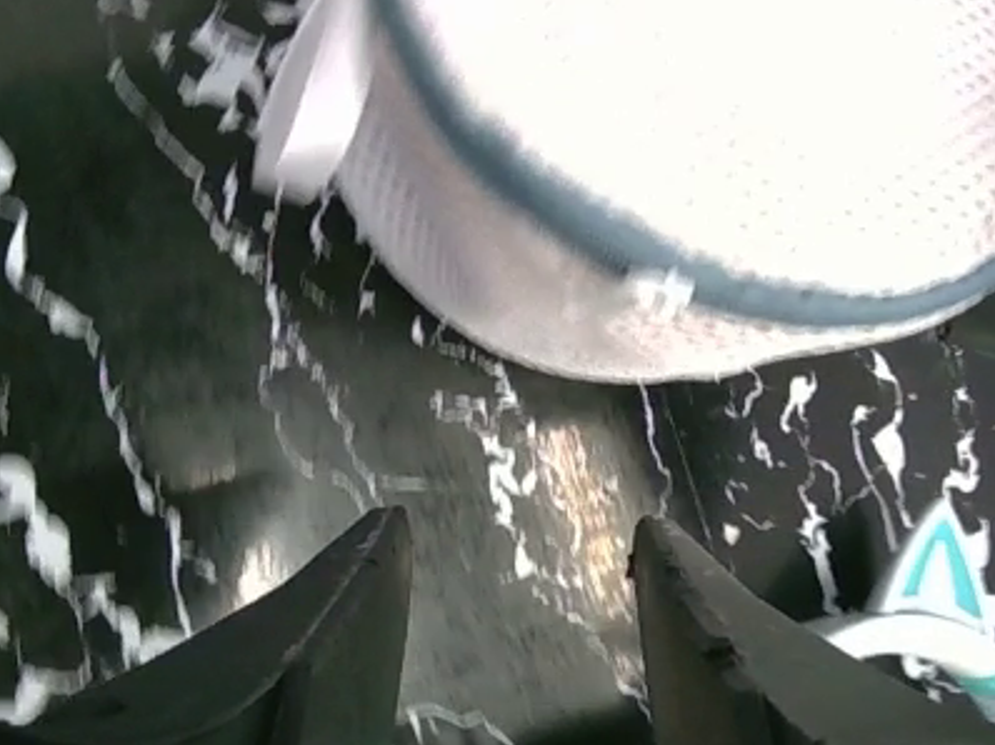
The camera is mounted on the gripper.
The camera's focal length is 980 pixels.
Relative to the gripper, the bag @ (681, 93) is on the right.
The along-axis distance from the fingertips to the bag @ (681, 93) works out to 6 cm.
